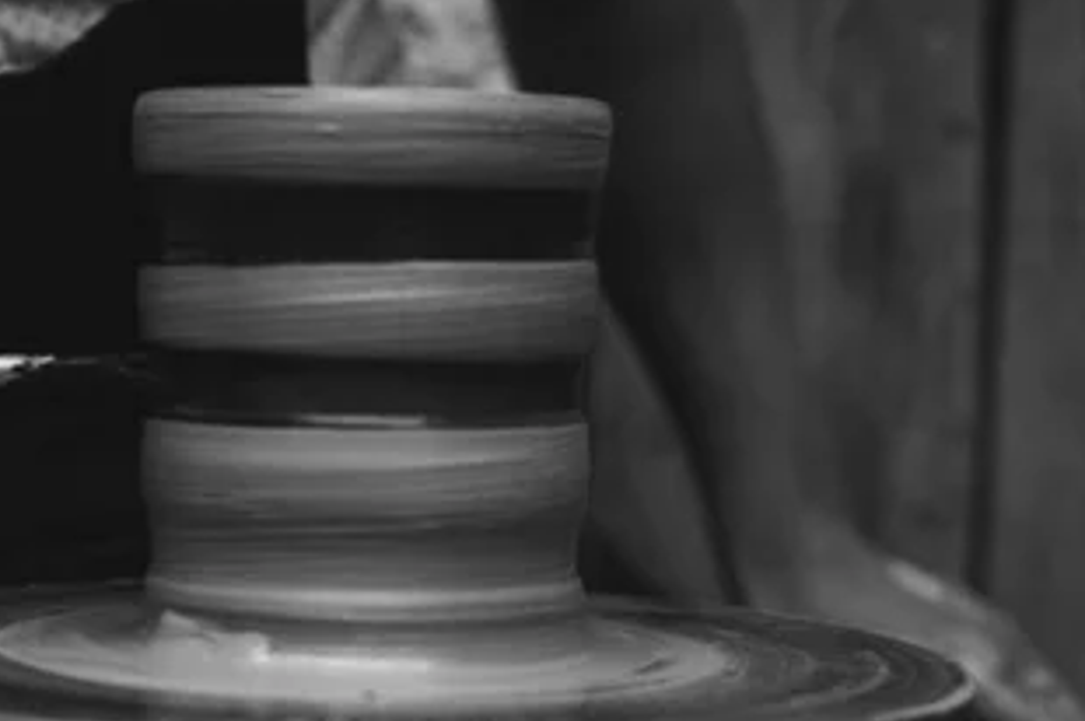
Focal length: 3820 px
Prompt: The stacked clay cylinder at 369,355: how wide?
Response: 5.1in.

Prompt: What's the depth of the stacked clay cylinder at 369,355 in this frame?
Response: 36.5in.

